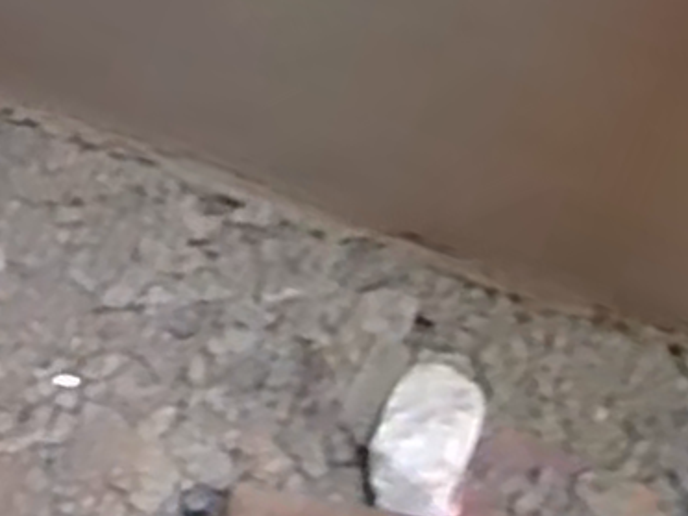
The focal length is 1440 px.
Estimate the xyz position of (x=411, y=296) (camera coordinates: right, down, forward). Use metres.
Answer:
(0.034, 0.021, 0.786)

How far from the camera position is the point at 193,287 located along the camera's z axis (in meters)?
0.784

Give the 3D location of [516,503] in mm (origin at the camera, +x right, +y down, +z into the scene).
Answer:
(88, 129, 777)

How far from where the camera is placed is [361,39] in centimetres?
61.7

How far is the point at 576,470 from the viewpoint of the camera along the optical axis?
0.784 m

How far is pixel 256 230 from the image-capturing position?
2.620ft

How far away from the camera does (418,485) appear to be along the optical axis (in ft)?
2.430

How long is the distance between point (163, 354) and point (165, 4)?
20.8 cm

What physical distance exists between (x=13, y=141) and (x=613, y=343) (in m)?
0.343

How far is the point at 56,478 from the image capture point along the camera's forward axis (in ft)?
2.451

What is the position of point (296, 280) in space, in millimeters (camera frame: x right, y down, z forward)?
(-26, 12, 792)

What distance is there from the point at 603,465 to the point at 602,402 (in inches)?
1.34

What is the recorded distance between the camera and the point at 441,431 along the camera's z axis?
74.0 centimetres

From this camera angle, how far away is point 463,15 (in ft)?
1.924

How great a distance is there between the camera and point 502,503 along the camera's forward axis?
77.5 cm

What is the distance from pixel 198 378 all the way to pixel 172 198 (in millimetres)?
100
